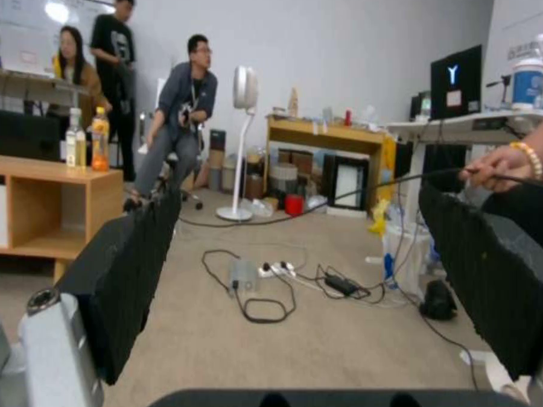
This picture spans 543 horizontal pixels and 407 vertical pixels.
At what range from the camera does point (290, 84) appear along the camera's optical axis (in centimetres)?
408.5

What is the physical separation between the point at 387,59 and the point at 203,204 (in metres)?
3.072

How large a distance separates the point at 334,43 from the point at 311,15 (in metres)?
0.432

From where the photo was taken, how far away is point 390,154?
4.001 m

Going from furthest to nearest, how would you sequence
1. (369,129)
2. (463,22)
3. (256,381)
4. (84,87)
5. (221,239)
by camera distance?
1. (463,22)
2. (369,129)
3. (84,87)
4. (221,239)
5. (256,381)

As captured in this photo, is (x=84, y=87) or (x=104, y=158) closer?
(x=104, y=158)

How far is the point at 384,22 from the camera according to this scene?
4082mm

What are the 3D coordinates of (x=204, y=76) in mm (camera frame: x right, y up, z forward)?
(-606, 868, 2674)

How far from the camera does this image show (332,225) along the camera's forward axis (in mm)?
2749

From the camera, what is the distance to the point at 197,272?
1560 mm

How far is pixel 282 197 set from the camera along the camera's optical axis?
3.203 metres

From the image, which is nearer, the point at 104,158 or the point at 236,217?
the point at 104,158

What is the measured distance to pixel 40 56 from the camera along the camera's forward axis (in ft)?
7.108

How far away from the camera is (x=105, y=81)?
3374mm

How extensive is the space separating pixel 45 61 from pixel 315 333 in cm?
240.5

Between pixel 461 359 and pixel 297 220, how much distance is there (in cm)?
177.5

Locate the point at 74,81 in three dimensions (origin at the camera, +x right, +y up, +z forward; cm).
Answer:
(-185.8, 86.6, 279.7)

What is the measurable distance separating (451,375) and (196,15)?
13.265 feet

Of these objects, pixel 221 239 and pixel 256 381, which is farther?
pixel 221 239

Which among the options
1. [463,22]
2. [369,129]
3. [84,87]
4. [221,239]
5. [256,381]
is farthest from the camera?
[463,22]

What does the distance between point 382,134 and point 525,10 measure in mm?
1570

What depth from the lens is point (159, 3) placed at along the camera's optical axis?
3844 mm

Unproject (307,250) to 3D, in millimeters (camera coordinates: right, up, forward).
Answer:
(256, -244, 2048)
